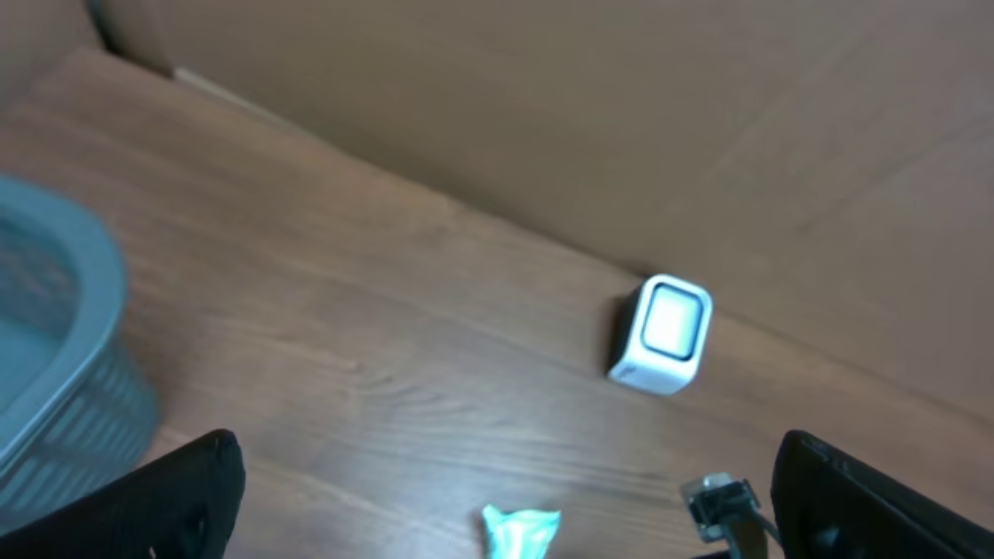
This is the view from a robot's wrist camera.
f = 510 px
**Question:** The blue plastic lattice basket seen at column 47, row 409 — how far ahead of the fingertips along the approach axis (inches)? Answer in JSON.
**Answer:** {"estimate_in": 4}

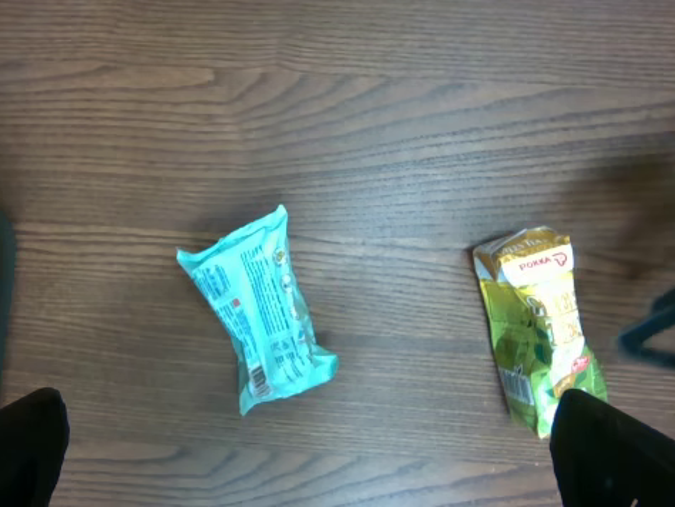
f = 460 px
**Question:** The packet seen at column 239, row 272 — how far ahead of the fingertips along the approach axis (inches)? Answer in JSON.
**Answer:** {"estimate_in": 8}

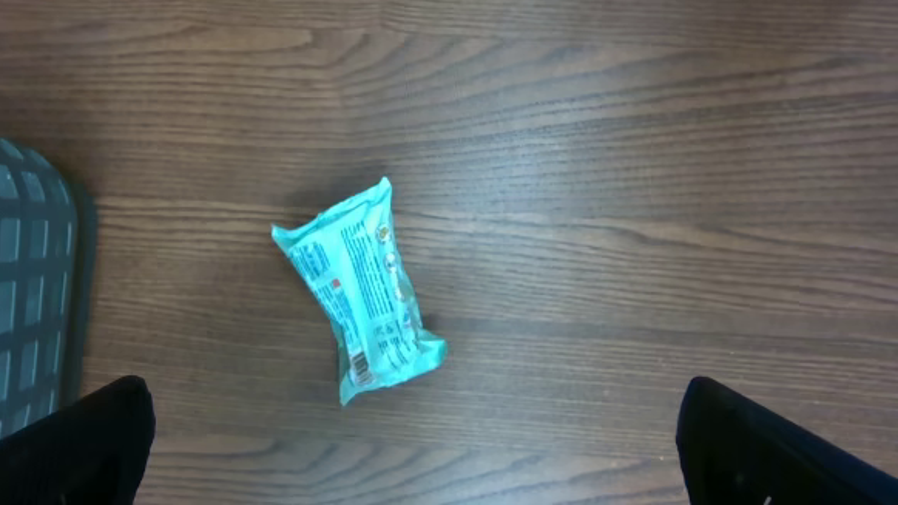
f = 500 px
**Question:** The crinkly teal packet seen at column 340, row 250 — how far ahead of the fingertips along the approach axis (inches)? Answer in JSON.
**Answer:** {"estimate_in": 8}

